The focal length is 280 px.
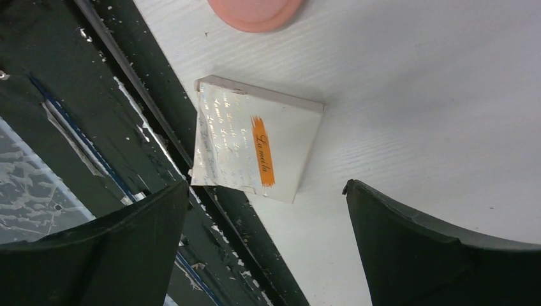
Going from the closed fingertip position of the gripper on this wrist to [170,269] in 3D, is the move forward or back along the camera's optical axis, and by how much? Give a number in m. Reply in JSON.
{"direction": "back", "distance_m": 0.026}

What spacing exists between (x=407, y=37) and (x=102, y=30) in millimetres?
187

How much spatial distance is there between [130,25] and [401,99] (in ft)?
0.581

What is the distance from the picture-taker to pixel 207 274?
0.290m

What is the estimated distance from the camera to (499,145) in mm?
173

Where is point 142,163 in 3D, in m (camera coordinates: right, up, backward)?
(-0.104, -0.008, -0.226)

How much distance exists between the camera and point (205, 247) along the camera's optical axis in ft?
0.882

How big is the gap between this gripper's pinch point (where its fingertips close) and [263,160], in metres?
0.041

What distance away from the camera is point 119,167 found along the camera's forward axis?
231mm

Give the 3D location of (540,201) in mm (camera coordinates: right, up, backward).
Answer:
(187, -33, -189)

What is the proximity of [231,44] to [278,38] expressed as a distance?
0.029 metres

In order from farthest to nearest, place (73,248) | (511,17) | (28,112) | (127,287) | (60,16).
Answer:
(28,112), (60,16), (511,17), (127,287), (73,248)

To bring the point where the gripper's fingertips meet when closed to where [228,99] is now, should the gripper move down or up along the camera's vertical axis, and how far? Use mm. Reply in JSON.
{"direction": "up", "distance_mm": 51}

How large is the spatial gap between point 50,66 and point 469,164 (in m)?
0.295

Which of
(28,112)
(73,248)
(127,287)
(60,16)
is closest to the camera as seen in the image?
(73,248)

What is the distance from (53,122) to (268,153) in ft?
0.556

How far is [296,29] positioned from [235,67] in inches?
1.72

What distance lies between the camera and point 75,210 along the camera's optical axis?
0.873 ft

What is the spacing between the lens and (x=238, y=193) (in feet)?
0.764

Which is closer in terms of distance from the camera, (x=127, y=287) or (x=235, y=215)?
(x=127, y=287)

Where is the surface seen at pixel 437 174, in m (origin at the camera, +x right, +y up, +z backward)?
(0.117, -0.015, -0.191)

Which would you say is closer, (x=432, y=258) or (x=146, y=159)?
(x=432, y=258)

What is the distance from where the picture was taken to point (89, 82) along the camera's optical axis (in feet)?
0.637

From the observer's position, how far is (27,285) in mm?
55

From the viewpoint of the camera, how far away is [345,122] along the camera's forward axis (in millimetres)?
182

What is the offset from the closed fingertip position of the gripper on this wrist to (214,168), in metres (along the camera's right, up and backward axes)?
(-0.038, 0.006, -0.047)

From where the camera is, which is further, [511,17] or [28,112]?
[28,112]
